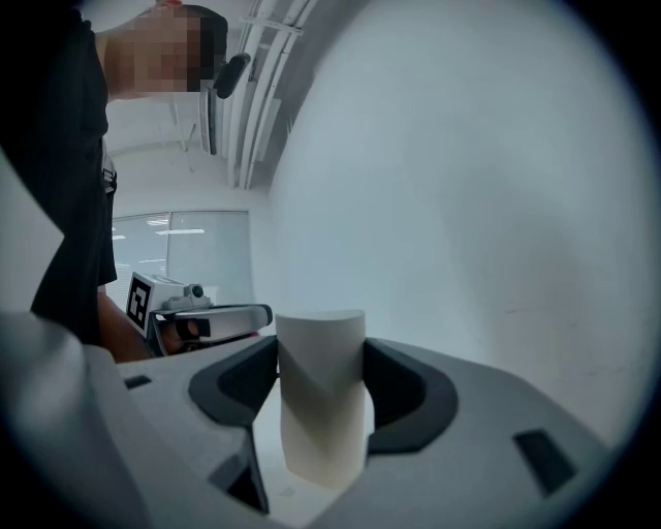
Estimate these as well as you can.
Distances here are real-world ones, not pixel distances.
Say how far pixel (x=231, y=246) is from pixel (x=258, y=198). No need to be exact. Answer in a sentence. Measured point to point, pixel (x=231, y=246) and pixel (x=258, y=198) are 31 inches apart.
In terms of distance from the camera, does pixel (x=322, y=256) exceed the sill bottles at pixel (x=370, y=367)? I can't tell, because I don't see any sill bottles.
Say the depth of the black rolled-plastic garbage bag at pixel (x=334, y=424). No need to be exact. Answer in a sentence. The camera can't see the black rolled-plastic garbage bag from here.
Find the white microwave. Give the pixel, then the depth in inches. The camera can't see the white microwave from here.
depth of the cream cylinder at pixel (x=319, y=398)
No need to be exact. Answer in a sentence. From the lens, the cream cylinder at pixel (x=319, y=398) is about 3 inches away.
